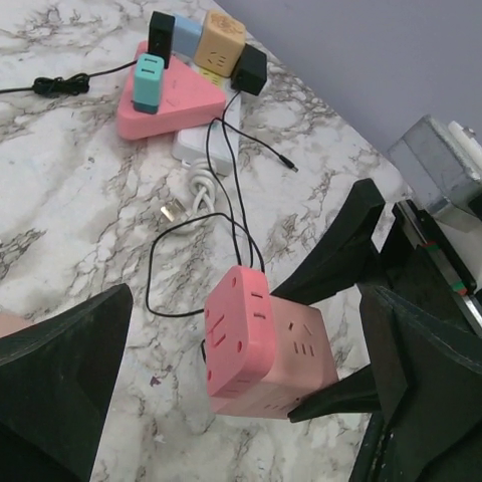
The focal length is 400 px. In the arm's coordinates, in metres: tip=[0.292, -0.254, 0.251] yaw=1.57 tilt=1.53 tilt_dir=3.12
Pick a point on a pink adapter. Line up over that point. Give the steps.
Pink adapter: pixel (268, 353)
Where the gripper would land: (126, 425)
Gap right in the picture ≈ 0.033 m
Gap up in the picture ≈ 0.000 m
Picture right, in the arm's axes = (cos(yaw), sin(yaw)) = (cos(1.57), sin(1.57)) = (0.001, 1.000)
Picture up, in the arm's axes = (-sin(yaw), cos(yaw)) = (-1.000, 0.001)
Move = gap right × picture right + gap up × picture up = 0.033 × (0.001, 1.000) + 0.000 × (-1.000, 0.001) = (0.000, 0.033) m
New position = tip + move = (0.292, -0.254) + (0.000, 0.033) = (0.292, -0.221) m
Length of the move = √(0.000² + 0.033²) = 0.033 m
Already lined up (within 0.02 m)? 0.033 ≥ 0.02, so no
